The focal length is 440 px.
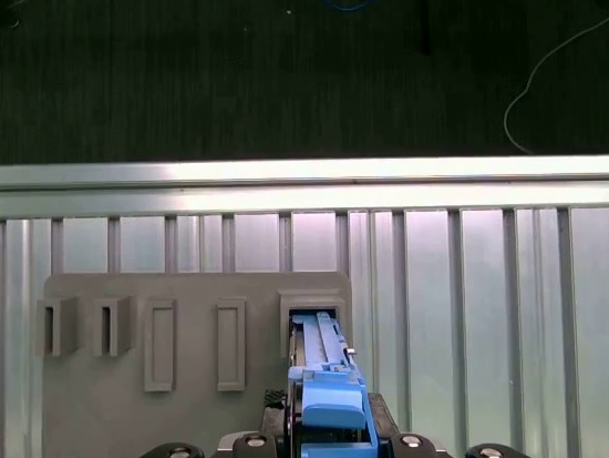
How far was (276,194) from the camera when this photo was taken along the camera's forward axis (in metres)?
0.31

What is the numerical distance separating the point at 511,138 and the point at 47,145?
1.21 metres

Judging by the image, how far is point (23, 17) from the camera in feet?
3.65

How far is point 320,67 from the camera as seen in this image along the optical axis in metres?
1.14

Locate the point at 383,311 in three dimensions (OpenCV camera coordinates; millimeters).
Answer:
(55, 57, 308)

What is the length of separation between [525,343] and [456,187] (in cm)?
12.0

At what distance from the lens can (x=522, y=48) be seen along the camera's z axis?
1175 millimetres

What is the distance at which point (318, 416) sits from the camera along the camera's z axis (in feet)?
0.40

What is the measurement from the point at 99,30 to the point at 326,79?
0.61 meters

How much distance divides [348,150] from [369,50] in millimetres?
276

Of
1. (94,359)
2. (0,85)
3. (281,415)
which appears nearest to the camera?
(281,415)

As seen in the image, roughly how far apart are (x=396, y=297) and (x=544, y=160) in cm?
14.5

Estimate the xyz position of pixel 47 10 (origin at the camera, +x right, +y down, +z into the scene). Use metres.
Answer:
(-0.675, -0.573, 1.116)

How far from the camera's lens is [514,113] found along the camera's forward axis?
116.4cm

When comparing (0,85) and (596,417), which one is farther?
(0,85)

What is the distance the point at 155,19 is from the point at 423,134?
0.77 metres

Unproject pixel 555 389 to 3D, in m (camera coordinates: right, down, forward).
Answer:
(0.177, 0.113, 0.311)

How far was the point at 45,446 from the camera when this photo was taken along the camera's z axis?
290mm

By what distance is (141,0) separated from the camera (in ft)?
3.69

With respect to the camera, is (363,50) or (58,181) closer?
(58,181)

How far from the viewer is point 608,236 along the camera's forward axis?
0.32 meters

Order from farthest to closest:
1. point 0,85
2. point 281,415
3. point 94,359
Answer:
point 0,85, point 94,359, point 281,415

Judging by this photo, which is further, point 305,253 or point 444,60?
point 444,60
